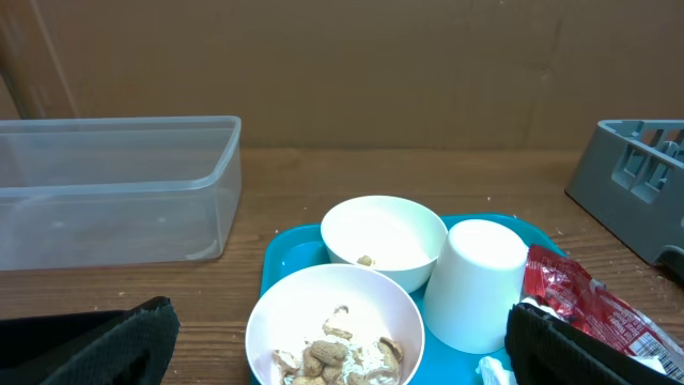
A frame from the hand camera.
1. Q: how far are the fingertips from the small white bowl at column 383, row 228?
Straight-line range from the fingertips to the small white bowl at column 383, row 228: 28.3 cm.
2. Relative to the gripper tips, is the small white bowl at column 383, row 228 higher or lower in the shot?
The small white bowl at column 383, row 228 is higher in the shot.
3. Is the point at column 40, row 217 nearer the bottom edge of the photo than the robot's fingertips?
No.
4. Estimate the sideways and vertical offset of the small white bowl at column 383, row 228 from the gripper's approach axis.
To line the gripper up with the small white bowl at column 383, row 228 in its own frame, it should move 4.3 cm right and 12.6 cm down.
